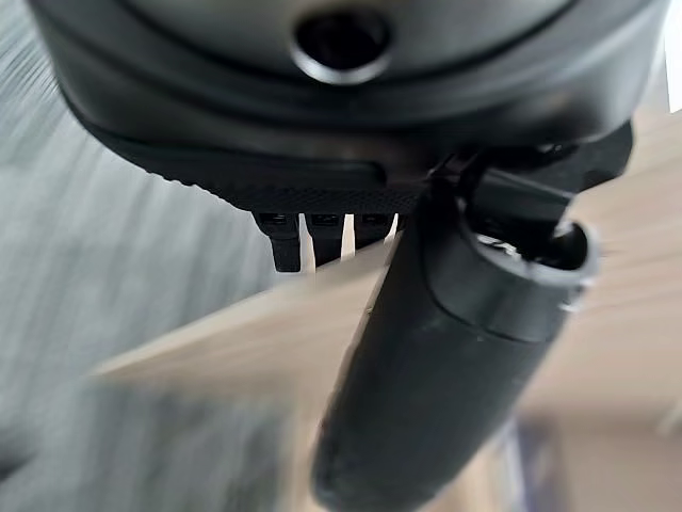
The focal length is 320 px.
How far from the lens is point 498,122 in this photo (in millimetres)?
50

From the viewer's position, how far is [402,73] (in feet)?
0.150

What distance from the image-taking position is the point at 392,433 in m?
0.082

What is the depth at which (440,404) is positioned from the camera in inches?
2.90

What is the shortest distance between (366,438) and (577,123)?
8.3cm

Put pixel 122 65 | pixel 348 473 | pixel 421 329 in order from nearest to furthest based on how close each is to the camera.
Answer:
pixel 122 65, pixel 421 329, pixel 348 473

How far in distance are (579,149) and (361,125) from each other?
0.038m

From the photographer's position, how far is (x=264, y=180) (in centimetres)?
6.5

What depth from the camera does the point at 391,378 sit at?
3.00 inches

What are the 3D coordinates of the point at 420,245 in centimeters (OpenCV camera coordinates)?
(1.3, -0.5, 6.4)

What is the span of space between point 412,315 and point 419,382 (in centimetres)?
1.7

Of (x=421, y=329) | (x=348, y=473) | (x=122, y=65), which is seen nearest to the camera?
(x=122, y=65)

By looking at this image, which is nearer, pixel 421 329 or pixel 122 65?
pixel 122 65

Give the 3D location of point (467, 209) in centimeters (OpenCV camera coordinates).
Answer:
(2.1, -1.1, 6.1)

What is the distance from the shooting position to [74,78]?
49 mm

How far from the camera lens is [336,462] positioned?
9.6cm

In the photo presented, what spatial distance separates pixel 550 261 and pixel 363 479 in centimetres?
7.7

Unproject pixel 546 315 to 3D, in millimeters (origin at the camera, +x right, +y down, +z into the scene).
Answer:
(36, 9, 60)

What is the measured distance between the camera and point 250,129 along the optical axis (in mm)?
53

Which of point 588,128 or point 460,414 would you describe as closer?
point 588,128

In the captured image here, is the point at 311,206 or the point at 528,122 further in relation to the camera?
the point at 311,206

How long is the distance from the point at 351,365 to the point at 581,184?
66 millimetres

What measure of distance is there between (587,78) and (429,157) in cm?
2.3
